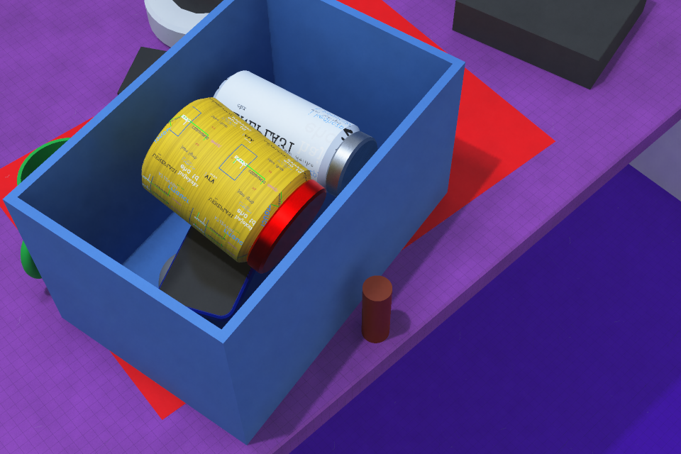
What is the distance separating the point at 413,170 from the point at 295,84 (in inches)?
7.35

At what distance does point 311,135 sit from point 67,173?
0.618ft

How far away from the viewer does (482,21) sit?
0.976 metres

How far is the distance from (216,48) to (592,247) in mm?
1295

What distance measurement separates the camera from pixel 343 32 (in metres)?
0.802

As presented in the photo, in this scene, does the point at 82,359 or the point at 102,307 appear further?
the point at 82,359

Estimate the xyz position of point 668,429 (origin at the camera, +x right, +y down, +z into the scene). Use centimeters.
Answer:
(58.4, 36.1, 170.9)

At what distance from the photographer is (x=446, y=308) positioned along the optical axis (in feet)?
2.708

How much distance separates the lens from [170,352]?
69.6cm

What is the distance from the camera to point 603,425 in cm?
171.5

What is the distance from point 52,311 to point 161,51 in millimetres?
291

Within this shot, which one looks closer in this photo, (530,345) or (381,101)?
(381,101)

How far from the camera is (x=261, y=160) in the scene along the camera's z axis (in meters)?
0.697

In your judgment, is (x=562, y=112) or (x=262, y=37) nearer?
(x=262, y=37)

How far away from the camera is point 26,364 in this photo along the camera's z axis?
2.600ft

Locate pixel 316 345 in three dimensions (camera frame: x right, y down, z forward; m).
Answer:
(-0.020, 0.096, 0.776)

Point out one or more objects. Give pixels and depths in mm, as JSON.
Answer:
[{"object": "cylinder", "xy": [376, 308], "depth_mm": 754}]

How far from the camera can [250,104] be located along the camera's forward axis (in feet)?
2.552
